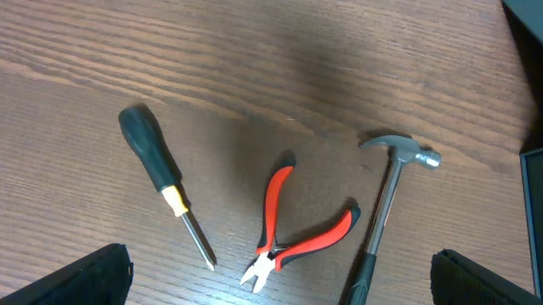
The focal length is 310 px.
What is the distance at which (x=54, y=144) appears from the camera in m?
0.273

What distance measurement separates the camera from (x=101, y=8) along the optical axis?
0.303 metres

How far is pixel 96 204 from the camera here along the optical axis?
0.262m

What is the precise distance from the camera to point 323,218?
0.852 feet

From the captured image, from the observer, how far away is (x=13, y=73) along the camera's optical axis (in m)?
0.288

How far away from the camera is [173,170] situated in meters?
0.268

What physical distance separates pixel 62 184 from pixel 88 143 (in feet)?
0.130

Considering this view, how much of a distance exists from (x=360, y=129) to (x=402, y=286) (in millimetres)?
135

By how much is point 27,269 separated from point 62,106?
5.36 inches

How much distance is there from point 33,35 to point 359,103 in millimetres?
309

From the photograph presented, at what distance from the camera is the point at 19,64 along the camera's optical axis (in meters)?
0.290

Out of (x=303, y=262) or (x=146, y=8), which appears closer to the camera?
(x=303, y=262)

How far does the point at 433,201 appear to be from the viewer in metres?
0.263

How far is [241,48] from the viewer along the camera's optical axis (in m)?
0.294

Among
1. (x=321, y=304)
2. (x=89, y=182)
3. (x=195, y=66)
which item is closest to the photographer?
(x=321, y=304)

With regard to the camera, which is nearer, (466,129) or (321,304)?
(321,304)

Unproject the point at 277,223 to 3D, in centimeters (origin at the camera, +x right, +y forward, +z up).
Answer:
(0.6, 25.9, -5.9)

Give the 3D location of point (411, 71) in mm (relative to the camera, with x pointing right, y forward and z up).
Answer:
(132, 290, 77)

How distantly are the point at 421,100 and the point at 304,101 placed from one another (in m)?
0.109

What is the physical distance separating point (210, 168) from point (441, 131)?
0.687 feet

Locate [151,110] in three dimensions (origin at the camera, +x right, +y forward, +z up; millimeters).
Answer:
(-106, 280, 37)

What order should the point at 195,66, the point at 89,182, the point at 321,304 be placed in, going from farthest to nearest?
1. the point at 195,66
2. the point at 89,182
3. the point at 321,304

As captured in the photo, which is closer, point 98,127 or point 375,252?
point 375,252
